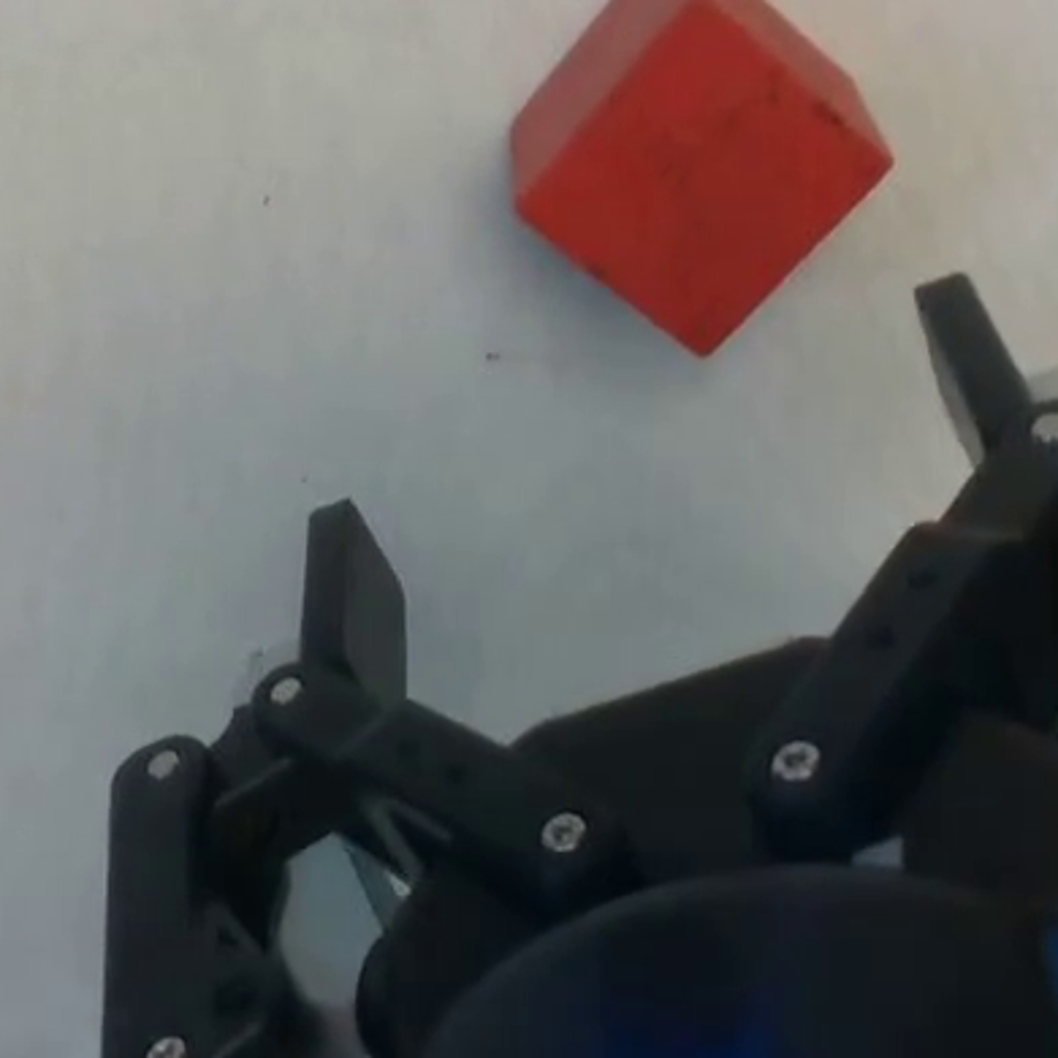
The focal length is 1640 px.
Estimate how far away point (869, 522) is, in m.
0.395
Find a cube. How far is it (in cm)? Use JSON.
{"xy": [693, 147], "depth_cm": 29.2}
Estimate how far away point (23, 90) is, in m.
0.341
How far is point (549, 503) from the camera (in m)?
0.394
